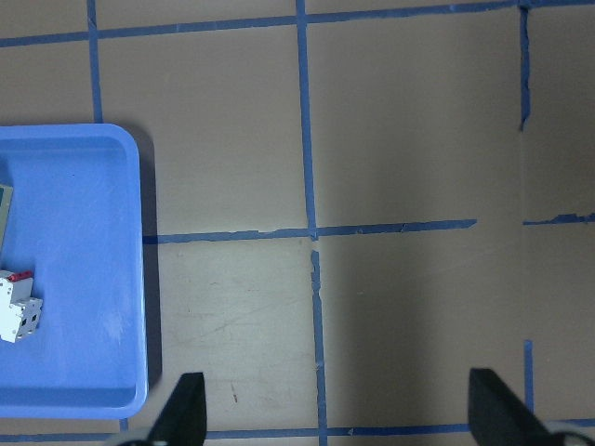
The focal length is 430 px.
Prompt: Estimate depth: the point at column 482, row 268. In cm, please.
Response: 49.0 centimeters.

Prompt: Say the depth of the point at column 268, row 365. In cm, please.
Response: 50.8 centimeters.

Prompt: please estimate depth for the point at column 178, row 197
In cm, please.
Response: 49.8 centimeters.

Prompt: Let me know the depth of the point at column 242, row 38. In cm, please.
Response: 48.3 centimeters.

Prompt: What depth would a depth sensor at the camera report for the point at column 412, row 170 (cm)?
Response: 48.6 centimeters.

Prompt: Work out how far the point at column 268, row 365 is from the point at column 178, row 197. In cm, please.
Response: 22.4 centimeters.

Prompt: What distance is the point at column 541, row 420 from the camera at (cm)?
Response: 50.0 centimeters.

Prompt: is the camera less than 20 centimeters away from the point at column 29, row 83
Response: No.

